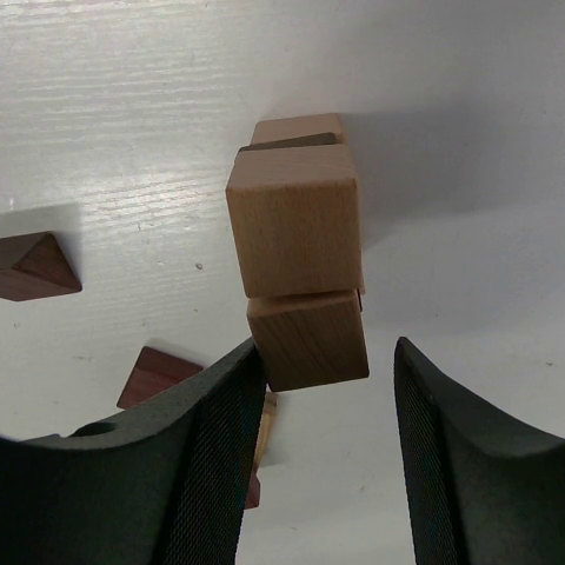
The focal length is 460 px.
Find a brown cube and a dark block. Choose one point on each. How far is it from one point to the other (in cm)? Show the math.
Brown cube: pixel (307, 336), depth ~ 12.2 cm
Dark block: pixel (20, 267), depth ~ 16.0 cm
Offset across the image ~ 10.6 cm
Depth offset = 16.0 - 12.2 = 3.8 cm
Straight-line distance = sqrt(offset across the image**2 + depth offset**2) = sqrt(10.6**2 + 3.8**2) = 11.3 cm
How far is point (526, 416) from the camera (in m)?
0.262
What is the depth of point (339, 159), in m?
0.113
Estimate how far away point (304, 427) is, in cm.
25.1
